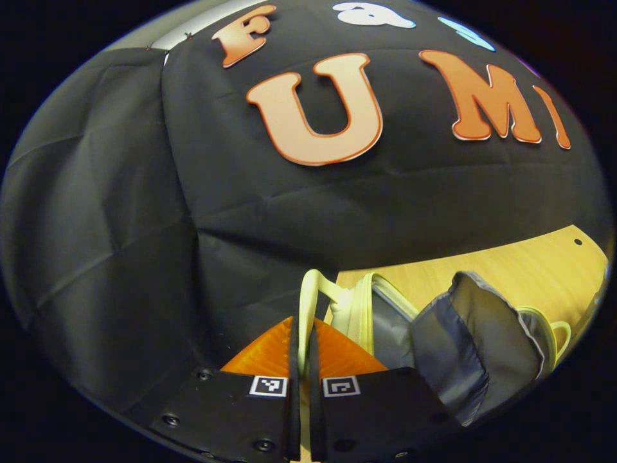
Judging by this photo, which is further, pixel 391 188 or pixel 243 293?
pixel 243 293

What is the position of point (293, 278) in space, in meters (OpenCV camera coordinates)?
(-0.054, 0.195, 0.729)

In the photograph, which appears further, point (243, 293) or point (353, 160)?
point (243, 293)

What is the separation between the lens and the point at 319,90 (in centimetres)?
40.7

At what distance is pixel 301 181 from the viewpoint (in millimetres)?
555

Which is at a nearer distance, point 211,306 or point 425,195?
point 425,195

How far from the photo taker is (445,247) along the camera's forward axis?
1.829 feet

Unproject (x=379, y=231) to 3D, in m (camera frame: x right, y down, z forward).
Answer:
(0.210, 0.000, 0.583)

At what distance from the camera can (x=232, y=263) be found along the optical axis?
0.69m

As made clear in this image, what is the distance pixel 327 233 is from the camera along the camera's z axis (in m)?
0.62

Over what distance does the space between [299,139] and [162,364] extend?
85.3 centimetres

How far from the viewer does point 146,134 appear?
470 millimetres

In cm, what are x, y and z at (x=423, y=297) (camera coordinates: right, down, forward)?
(30.4, 19.3, 45.4)

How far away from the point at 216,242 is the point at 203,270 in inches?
4.98

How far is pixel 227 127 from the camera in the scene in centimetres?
51.4

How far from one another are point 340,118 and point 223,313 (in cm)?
80.5

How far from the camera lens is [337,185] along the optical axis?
21.22 inches

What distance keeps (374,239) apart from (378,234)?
23 millimetres

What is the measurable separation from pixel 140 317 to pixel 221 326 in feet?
1.03

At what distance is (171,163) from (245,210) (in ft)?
1.16

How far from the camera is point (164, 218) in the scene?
1.770 ft
